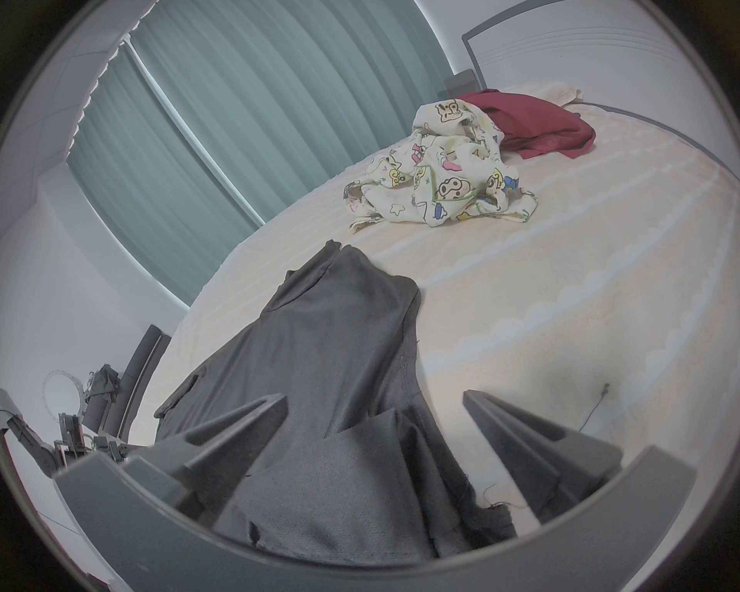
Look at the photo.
Q1. How much depth separates pixel column 457, row 345 from pixel column 232, row 319?
(A) 478 millimeters
(B) 250 millimeters
A1. B

Q2. what is distance between pixel column 203, row 418 and pixel column 448, row 254
(A) 186 millimeters
(B) 393 millimeters
A2. B

Q3. Does the camera see pixel column 463, row 317 from a shorter distance than pixel column 544, row 368?
(A) No
(B) Yes
A3. A

Q4. What's the camera's distance to pixel column 203, row 418?
(A) 98 millimeters
(B) 210 millimeters
A4. B

Q5. Need depth of pixel column 360, row 273 from the camera.
(A) 410 millimeters
(B) 201 millimeters
A5. B

